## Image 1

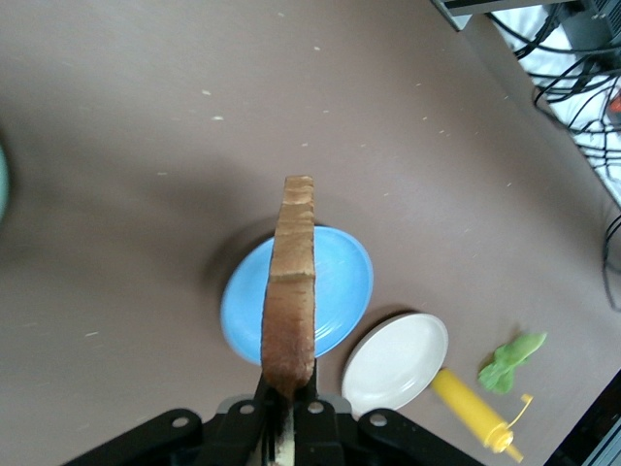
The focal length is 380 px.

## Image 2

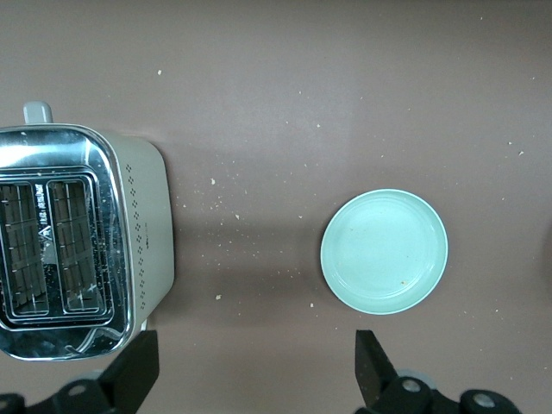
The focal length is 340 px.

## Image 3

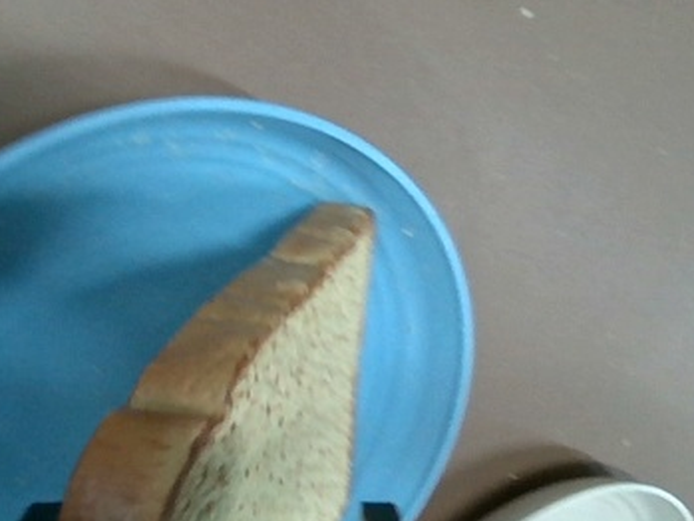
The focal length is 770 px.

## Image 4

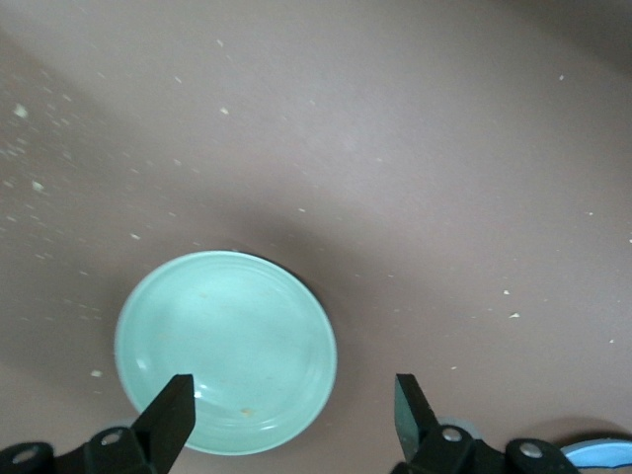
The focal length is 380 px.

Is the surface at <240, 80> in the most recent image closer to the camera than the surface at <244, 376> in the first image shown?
yes

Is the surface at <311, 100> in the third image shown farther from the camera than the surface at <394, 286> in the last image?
no

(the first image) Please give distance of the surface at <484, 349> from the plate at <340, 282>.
42.8 centimeters

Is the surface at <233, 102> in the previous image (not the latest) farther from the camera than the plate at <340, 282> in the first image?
no

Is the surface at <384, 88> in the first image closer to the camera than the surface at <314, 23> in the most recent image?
no

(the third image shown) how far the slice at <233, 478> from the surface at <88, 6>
12.5 centimeters

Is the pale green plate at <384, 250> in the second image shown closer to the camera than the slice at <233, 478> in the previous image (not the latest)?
no

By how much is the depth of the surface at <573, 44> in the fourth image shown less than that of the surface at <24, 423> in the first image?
8.8 centimeters

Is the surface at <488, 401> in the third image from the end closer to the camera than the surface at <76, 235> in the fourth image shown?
yes

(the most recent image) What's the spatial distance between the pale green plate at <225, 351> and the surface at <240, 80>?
24.8 centimeters

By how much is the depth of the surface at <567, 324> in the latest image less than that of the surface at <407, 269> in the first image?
20.3 centimeters

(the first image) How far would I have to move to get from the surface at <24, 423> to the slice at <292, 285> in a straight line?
45.2 centimeters

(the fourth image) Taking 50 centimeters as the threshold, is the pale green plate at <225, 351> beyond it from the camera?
no

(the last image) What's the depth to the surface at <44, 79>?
33.2 centimeters

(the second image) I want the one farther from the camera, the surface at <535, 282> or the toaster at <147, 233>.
the surface at <535, 282>

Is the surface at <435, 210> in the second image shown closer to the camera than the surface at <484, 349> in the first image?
yes

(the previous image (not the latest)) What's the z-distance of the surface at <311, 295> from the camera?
16.4 centimeters

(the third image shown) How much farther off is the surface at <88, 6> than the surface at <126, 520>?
7.8 centimeters

